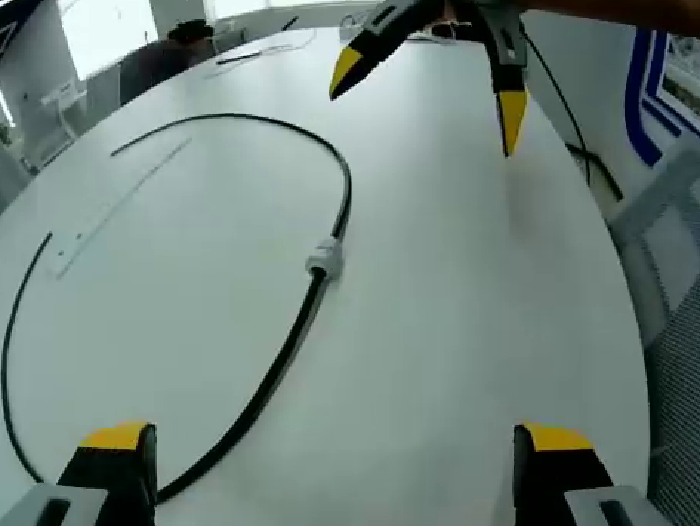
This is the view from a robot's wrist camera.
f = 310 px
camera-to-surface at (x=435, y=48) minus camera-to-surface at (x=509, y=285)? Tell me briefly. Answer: Approximately 0.667 m.
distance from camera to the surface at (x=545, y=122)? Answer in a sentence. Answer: The depth is 0.440 m.
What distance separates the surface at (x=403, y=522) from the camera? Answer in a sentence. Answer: That's 0.117 m.
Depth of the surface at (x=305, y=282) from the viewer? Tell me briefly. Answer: Around 0.223 m.
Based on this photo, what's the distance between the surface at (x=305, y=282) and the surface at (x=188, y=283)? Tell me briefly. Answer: Approximately 0.097 m.
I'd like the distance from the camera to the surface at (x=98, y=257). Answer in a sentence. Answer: The depth is 0.258 m.
